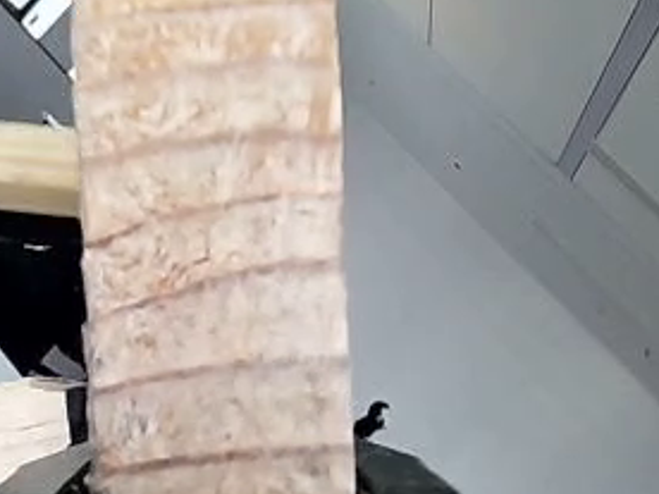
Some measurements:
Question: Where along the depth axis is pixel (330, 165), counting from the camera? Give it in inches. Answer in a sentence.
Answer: The range from the camera to pixel (330, 165) is 3 inches.

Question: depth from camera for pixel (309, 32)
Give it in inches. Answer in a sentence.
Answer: Pixel (309, 32) appears at a camera distance of 4 inches.

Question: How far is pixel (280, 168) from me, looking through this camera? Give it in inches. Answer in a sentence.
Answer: Along the camera's viewing axis, pixel (280, 168) is 3 inches out.

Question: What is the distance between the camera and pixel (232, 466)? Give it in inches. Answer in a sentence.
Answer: Pixel (232, 466) sits 3 inches from the camera.

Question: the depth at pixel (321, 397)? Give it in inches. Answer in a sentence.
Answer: The camera sees pixel (321, 397) at a depth of 3 inches.

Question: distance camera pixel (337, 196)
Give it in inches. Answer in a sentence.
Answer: By my estimate, pixel (337, 196) is 3 inches from the camera.

